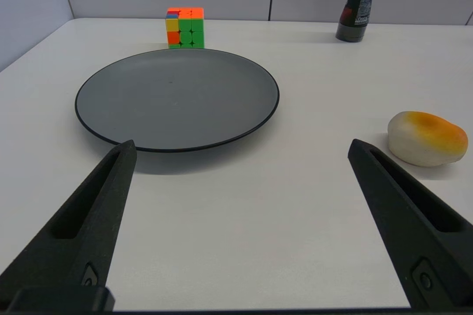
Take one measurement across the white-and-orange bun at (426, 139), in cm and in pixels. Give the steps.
True size ~ 4.8 cm
Edge pixels: (422, 165), (431, 114)
Apparent size = sqrt((431 - 422)**2 + (165 - 114)**2) = 52 px
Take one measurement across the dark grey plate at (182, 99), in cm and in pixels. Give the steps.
True size ~ 21.6 cm
Edge pixels: (75, 106), (278, 94)
Apparent size = sqrt((278 - 75)**2 + (106 - 94)**2) = 203 px
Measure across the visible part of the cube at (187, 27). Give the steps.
True size ~ 5.5 cm
Edge pixels: (166, 27), (203, 27)
Apparent size = 203 - 166 = 37 px
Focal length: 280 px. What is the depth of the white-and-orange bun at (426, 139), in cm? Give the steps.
Distance from the camera = focal length * true size / apparent size = 280 * 4.8 / 52 = 25.8 cm
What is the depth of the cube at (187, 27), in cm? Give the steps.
Distance from the camera = focal length * true size / apparent size = 280 * 5.5 / 37 = 41.6 cm
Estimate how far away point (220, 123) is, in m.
0.30
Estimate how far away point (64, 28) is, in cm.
53.3
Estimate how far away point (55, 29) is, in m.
0.52
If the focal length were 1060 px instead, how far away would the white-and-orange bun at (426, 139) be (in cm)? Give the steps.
Distance from the camera = focal length * true size / apparent size = 1060 * 4.8 / 52 = 97.8 cm
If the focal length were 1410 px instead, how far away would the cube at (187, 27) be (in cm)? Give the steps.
Distance from the camera = focal length * true size / apparent size = 1410 * 5.5 / 37 = 209.6 cm
